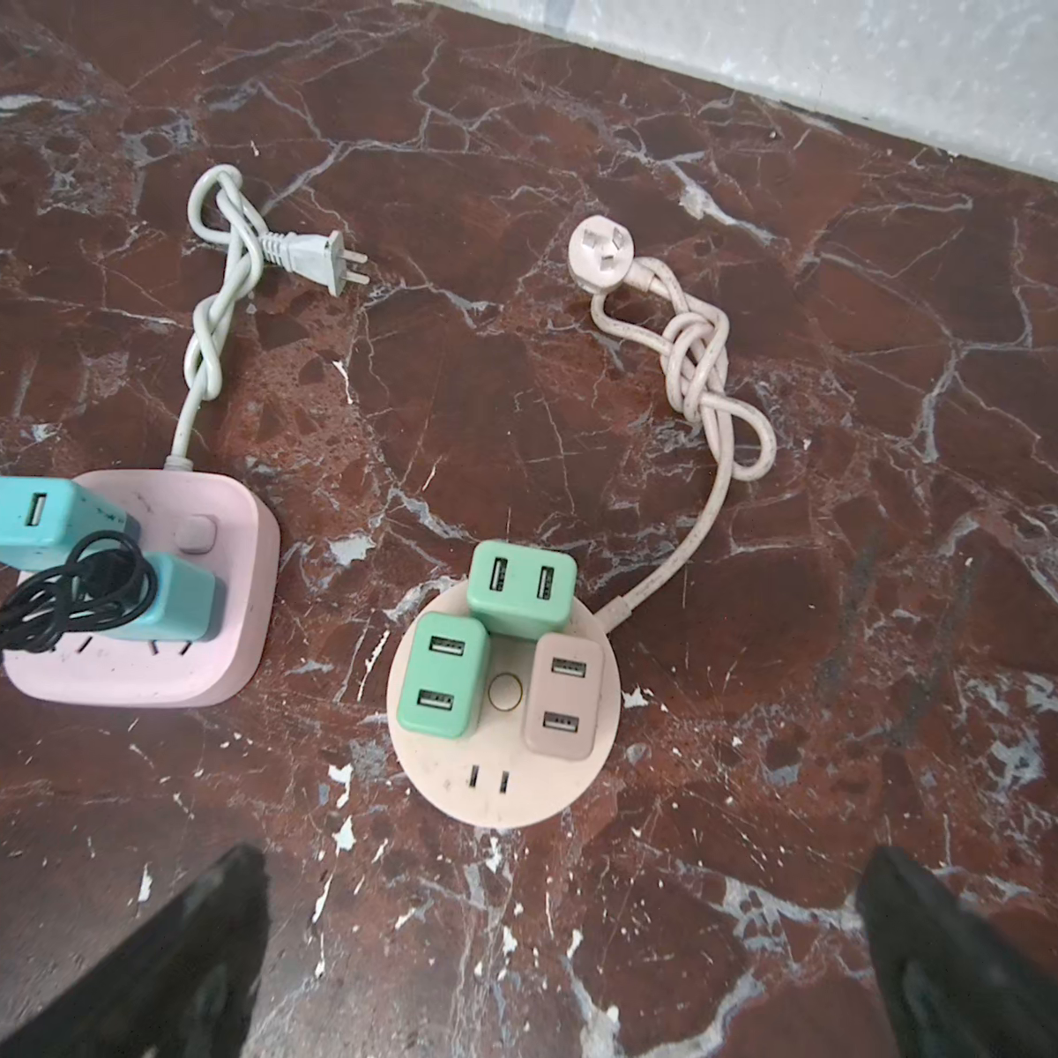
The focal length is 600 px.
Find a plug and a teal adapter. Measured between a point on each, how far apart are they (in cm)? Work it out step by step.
Plug: pixel (564, 696), depth ≈ 21.5 cm
Teal adapter: pixel (24, 519), depth ≈ 20.8 cm
Gap across the image ≈ 19.8 cm
Depth gap = 21.5 - 20.8 = 0.7 cm
Distance = √(gap across the image² + depth gap²) = √(19.8² + 0.7²) = 19.8 cm
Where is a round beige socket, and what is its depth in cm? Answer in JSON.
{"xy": [494, 784], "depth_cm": 24.6}
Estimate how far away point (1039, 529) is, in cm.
32.9
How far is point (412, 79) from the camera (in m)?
0.40
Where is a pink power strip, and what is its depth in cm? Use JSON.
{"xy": [200, 516], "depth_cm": 27.2}
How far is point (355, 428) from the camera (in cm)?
32.2
